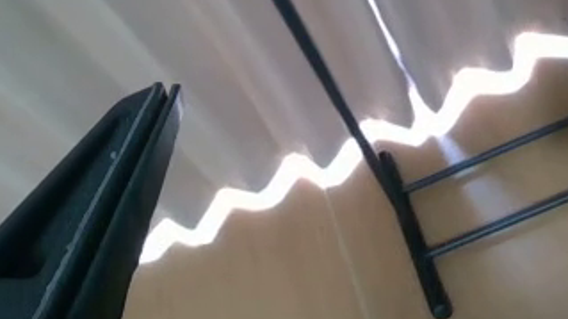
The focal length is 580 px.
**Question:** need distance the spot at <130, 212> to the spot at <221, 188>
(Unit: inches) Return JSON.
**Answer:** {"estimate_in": 48.7}

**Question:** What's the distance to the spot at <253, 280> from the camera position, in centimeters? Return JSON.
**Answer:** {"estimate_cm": 127.0}

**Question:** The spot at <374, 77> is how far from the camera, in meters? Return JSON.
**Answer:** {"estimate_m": 1.159}

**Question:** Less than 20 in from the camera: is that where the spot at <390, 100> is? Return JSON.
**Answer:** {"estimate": false}

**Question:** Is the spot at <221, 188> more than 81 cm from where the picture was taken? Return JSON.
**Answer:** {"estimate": true}

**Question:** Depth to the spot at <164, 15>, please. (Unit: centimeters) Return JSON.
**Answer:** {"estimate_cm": 98.6}

